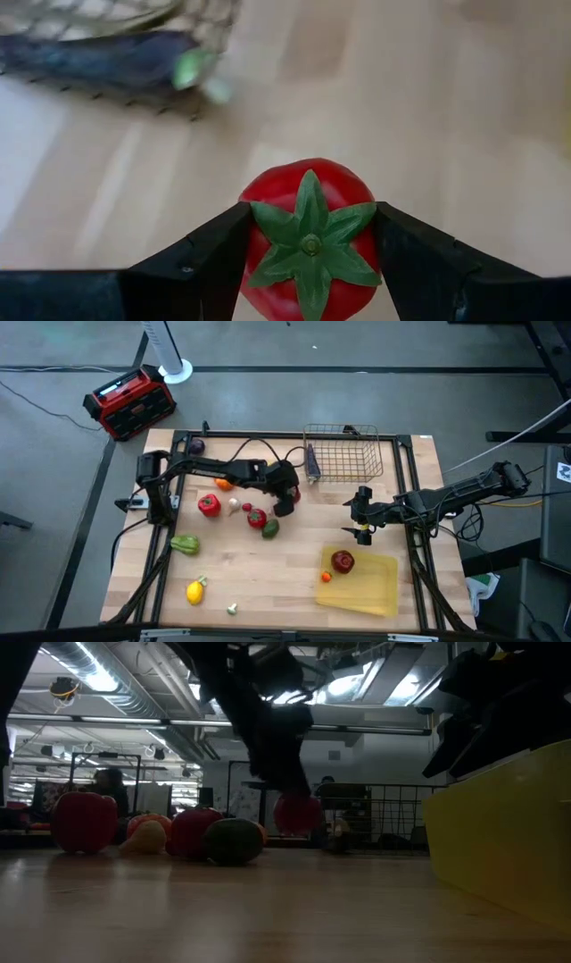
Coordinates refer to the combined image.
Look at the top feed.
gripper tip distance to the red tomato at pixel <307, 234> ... 1.7 cm
